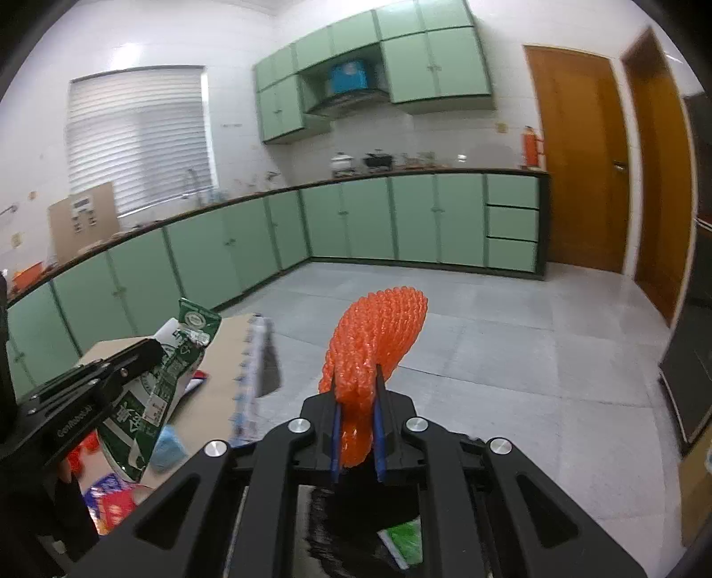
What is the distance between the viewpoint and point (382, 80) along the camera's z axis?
2.029 meters

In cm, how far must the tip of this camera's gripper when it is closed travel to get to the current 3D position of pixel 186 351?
11.2

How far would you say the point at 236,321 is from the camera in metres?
0.530

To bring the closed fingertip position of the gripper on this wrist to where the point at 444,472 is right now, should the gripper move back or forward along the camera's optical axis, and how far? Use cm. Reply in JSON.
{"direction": "back", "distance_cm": 7.1}

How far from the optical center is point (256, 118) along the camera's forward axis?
7.879 ft

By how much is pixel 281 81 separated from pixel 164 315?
8.217ft

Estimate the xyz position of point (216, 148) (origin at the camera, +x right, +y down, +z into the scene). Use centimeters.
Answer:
(-138.0, -150.4, 210.9)

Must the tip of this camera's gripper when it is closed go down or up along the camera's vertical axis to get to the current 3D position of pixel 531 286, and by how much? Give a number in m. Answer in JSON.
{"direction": "up", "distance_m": 0.141}

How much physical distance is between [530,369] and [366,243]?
5.649 ft

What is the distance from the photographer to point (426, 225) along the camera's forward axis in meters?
1.980

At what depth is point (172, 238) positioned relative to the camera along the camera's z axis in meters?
1.491

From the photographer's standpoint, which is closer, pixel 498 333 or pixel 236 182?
pixel 498 333

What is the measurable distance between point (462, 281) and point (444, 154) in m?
1.230

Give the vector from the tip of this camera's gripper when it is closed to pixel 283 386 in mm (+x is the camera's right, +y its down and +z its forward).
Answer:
(-316, 324, 968)

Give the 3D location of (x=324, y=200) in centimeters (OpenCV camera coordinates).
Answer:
(-30.1, -92.3, 236.1)

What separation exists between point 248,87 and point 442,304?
9.885 feet

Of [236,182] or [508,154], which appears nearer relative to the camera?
[508,154]

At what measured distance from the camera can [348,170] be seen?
7.779 ft

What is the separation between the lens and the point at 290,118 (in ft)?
7.374

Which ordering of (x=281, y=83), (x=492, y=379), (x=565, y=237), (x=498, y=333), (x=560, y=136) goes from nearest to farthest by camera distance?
(x=492, y=379)
(x=498, y=333)
(x=560, y=136)
(x=565, y=237)
(x=281, y=83)

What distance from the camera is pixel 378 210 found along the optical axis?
2.139 metres

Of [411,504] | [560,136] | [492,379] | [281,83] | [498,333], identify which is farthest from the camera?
[281,83]

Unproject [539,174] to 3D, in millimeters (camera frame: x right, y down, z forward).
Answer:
(1215, -847, 1374)

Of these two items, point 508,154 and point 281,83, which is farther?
point 281,83

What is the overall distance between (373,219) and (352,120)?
4.085ft

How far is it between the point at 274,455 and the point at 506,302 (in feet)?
5.578

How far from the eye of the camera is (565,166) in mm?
1603
